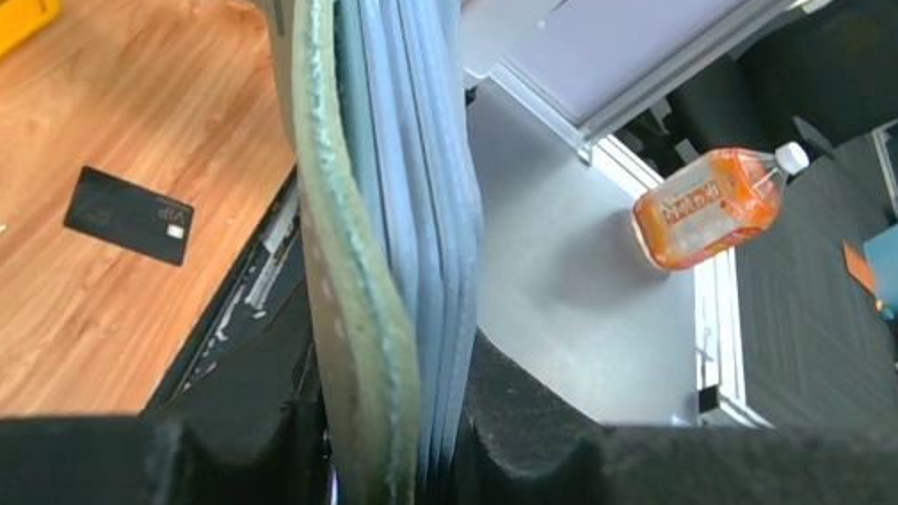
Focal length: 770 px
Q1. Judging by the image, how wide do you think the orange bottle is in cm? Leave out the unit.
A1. 10

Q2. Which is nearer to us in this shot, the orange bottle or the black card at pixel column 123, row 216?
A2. black card

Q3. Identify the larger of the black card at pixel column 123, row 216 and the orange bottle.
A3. orange bottle

